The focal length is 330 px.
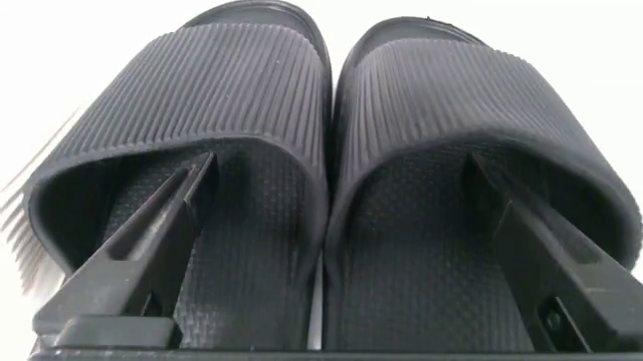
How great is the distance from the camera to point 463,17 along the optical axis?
0.237 m

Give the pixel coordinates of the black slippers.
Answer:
(251, 90)
